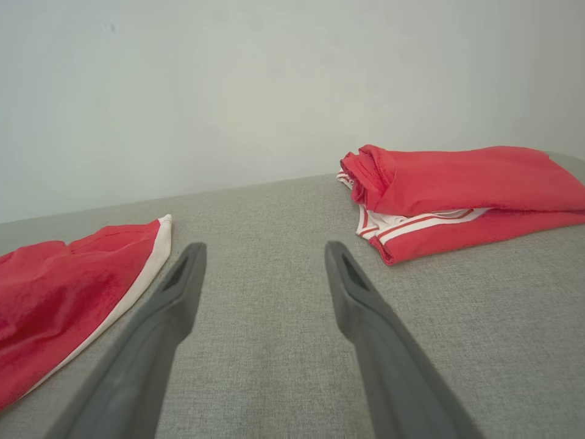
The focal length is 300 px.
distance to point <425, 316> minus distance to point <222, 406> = 2.8 cm
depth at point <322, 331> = 19.4 cm
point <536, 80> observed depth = 46.6 cm
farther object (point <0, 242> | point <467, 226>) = point <0, 242>
